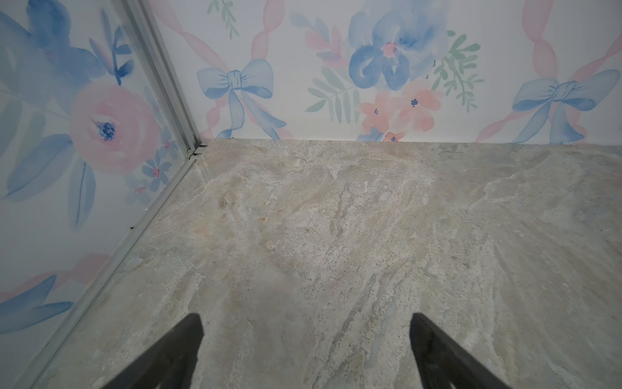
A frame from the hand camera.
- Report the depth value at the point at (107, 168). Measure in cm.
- roughly 31.3 centimetres
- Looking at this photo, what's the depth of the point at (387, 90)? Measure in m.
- roughly 0.395 metres
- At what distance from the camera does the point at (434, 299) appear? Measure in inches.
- roughly 8.6 inches
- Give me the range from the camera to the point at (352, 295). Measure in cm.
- roughly 22.6 centimetres
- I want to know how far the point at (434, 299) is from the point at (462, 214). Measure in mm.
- roughly 131 millimetres
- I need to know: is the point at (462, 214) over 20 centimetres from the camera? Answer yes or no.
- yes
